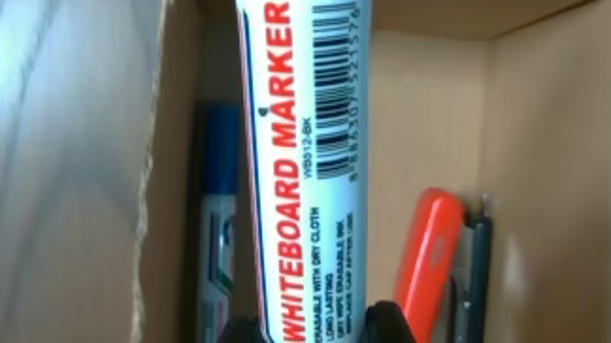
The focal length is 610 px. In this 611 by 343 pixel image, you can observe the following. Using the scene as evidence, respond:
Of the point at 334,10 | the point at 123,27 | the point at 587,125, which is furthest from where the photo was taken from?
the point at 123,27

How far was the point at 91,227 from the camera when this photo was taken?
266 mm

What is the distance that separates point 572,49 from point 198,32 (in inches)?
5.59

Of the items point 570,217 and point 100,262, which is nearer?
point 570,217

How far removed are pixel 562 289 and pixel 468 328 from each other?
0.066 metres

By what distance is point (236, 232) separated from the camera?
10.30 inches

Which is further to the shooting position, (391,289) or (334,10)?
(391,289)

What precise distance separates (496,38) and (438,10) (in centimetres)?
5.2

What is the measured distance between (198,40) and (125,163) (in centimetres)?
6.2

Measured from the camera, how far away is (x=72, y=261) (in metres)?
0.266

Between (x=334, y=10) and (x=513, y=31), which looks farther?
(x=513, y=31)

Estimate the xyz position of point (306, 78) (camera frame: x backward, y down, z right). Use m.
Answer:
(-0.064, -0.010, 0.000)

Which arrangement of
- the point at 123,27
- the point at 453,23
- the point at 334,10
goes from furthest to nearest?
the point at 123,27
the point at 453,23
the point at 334,10

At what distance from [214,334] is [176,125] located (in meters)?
0.095

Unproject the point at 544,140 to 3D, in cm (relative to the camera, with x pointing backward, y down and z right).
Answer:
(-22.0, -1.1, 8.6)

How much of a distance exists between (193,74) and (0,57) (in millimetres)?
86

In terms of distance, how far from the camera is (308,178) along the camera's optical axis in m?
0.069

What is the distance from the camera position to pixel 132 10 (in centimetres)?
26.1

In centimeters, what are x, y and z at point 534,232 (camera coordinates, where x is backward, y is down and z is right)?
(-22.6, 2.2, 8.4)

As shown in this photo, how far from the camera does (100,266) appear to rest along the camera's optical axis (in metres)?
0.268

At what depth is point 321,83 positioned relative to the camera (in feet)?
0.212

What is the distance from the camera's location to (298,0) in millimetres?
61

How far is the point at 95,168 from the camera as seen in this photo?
0.868ft
